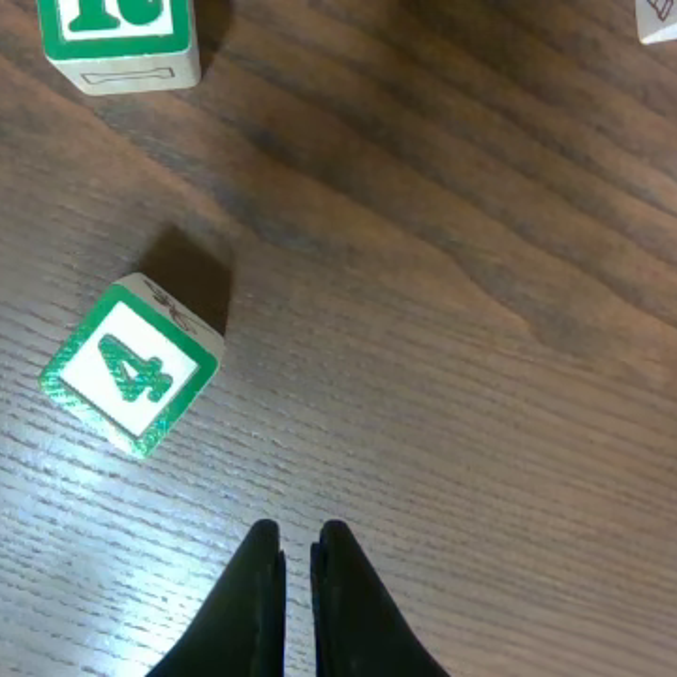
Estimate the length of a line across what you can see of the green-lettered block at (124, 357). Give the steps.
Real size ≈ 2.9 cm
Edges: (82, 324), (187, 407)
Apparent size = √((187 − 82)² + (407 − 324)²) = 134 px
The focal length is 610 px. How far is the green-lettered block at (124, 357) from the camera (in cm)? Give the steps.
Distance from the camera = focal length × real size ÷ apparent size = 610 × 2.9 ÷ 134 = 13.2 cm
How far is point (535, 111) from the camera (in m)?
0.162
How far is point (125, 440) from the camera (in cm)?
13.7
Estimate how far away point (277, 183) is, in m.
0.159
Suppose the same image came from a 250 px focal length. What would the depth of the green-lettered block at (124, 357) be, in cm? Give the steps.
Distance from the camera = focal length × real size ÷ apparent size = 250 × 2.9 ÷ 134 = 5.4 cm
